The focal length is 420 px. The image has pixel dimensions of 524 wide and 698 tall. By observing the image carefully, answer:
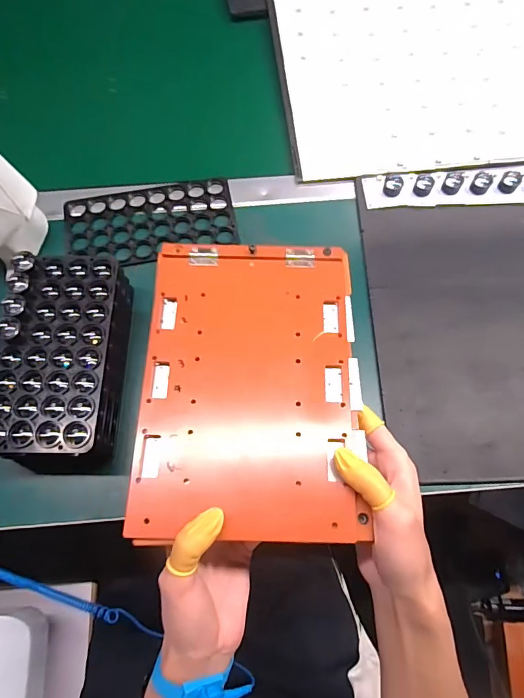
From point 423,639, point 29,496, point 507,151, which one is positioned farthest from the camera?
point 507,151

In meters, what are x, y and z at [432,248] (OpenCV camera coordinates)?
(0.194, -0.109, 0.488)

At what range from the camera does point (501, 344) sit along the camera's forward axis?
0.422m

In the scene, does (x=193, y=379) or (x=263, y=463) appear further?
(x=193, y=379)

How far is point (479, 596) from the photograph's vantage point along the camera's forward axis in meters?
0.775

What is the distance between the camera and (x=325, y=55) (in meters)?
0.607

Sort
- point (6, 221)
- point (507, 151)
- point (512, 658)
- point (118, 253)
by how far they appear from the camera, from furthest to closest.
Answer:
point (512, 658)
point (507, 151)
point (118, 253)
point (6, 221)

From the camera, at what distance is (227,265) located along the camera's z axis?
1.225ft

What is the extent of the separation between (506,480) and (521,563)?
0.594 metres

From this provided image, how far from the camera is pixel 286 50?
1.999ft

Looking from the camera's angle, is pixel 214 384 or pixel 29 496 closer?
pixel 214 384

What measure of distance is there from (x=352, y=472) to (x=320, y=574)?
0.320m

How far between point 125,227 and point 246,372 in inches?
10.95

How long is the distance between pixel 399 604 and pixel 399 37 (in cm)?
69.1

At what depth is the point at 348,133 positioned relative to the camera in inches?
21.92

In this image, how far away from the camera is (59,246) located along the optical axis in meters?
0.493

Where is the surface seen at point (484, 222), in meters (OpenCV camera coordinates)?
(0.258, -0.142, 0.502)

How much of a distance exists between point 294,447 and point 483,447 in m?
0.213

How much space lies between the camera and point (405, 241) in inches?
19.34

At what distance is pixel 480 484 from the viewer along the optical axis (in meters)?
0.380

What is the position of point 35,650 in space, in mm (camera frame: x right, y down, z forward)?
(-262, 351, 445)

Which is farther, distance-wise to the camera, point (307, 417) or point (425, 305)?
point (425, 305)

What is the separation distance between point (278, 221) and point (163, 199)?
140mm
